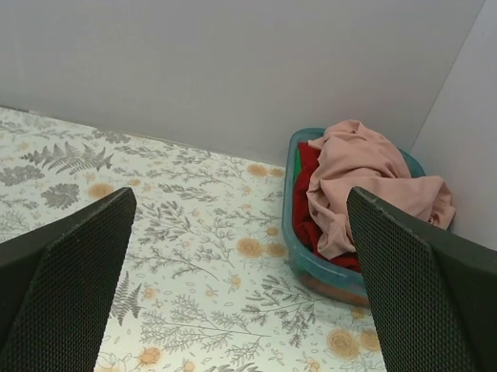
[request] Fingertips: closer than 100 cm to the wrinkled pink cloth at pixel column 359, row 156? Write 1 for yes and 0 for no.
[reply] 1
